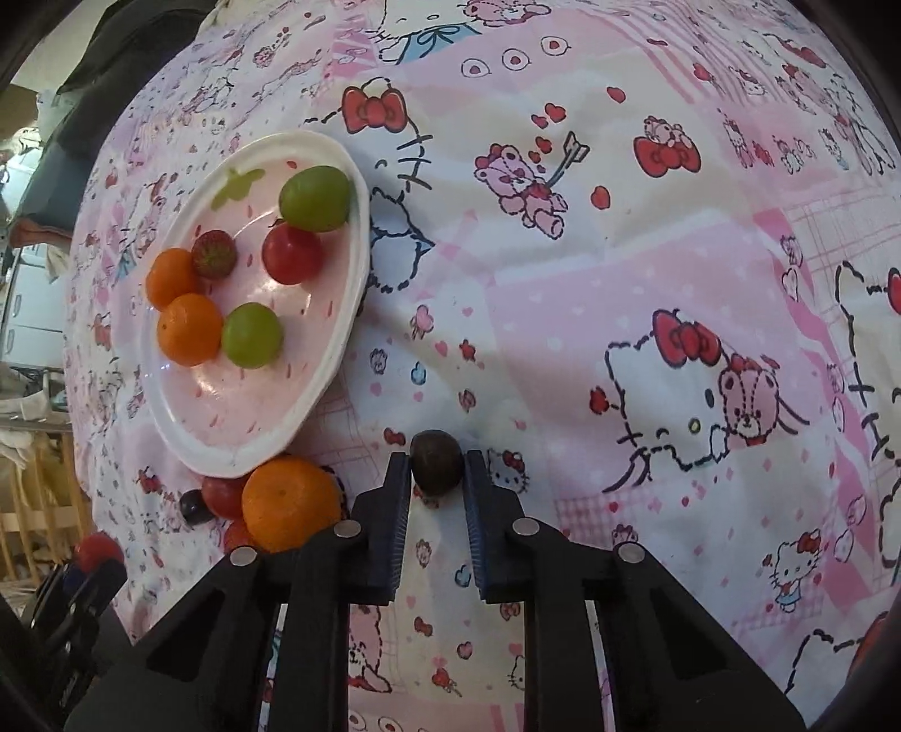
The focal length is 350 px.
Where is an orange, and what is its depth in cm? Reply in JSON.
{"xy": [289, 499], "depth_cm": 12.4}
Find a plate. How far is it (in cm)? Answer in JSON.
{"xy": [220, 415], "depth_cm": 17.2}
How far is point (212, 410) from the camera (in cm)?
17.6
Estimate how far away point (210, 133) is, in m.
0.207
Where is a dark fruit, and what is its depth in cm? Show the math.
Pixel: (436, 456)
Opposite edges: (432, 430), (442, 495)
Span in the image = √((442 − 432)² + (495 − 430)²) = 66 px
Real span ≈ 2.3 cm
Distance = focal length × real span / span in the image = 350 × 2.3 / 66 = 12.2 cm
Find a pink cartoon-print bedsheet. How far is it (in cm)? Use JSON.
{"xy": [636, 280], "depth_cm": 10.1}
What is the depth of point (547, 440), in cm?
10.7
